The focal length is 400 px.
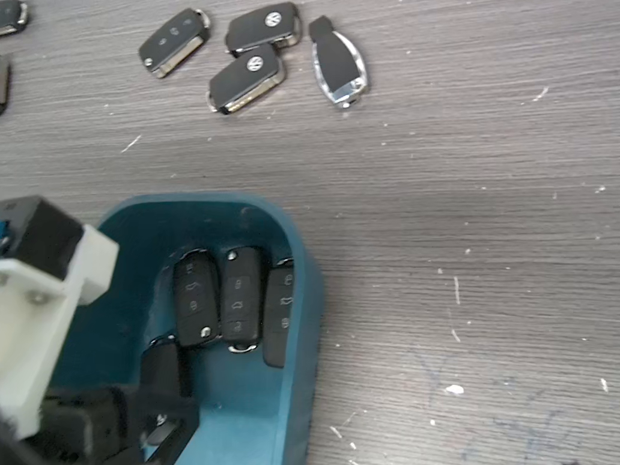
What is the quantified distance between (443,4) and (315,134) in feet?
0.44

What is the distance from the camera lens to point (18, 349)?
185 millimetres

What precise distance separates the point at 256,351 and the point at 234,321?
2.8 centimetres

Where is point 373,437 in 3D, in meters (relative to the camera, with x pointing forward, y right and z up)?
(0.243, 0.041, -0.119)

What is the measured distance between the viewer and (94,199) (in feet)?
1.33

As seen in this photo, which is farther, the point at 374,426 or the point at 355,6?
the point at 355,6

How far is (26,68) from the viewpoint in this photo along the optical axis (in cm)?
50.8

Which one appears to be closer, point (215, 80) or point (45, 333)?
point (45, 333)

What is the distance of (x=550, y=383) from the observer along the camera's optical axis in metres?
0.21

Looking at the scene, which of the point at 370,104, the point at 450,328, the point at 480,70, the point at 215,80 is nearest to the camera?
the point at 450,328

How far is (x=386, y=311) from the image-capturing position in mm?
261

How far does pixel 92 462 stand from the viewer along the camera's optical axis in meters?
0.17

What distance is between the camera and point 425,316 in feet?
0.82

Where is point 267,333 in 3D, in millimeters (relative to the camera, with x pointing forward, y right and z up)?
(265, -26, -61)

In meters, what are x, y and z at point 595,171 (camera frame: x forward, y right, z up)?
(0.227, 0.177, 0.036)

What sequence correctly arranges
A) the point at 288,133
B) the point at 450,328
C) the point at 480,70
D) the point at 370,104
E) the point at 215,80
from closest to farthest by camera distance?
the point at 450,328 < the point at 480,70 < the point at 370,104 < the point at 288,133 < the point at 215,80

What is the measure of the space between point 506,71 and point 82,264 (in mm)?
276

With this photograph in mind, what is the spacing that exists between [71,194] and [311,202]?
25.0 centimetres

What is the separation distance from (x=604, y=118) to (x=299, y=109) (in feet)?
0.72

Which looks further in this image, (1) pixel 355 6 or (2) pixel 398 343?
(1) pixel 355 6

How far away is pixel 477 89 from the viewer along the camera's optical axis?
27.5 cm

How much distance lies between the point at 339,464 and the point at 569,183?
219mm

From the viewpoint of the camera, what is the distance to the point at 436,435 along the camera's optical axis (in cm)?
22.8
